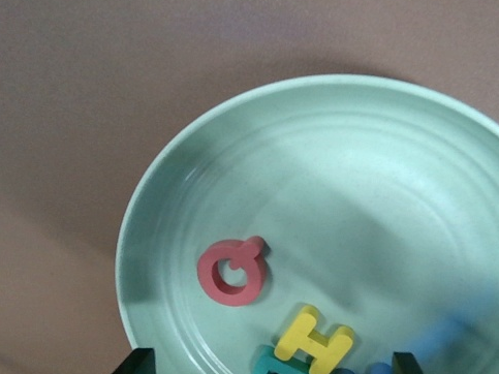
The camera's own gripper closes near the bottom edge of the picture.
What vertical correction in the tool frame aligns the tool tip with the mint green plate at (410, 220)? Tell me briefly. Around 2.4 inches up, I think.
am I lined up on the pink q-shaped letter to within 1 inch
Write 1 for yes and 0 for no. 0
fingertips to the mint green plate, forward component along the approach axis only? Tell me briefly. 0.7 inches more.
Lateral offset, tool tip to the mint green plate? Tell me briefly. Roughly 2.3 inches right.
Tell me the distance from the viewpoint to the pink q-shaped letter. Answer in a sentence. It's roughly 7.2 inches from the lens.
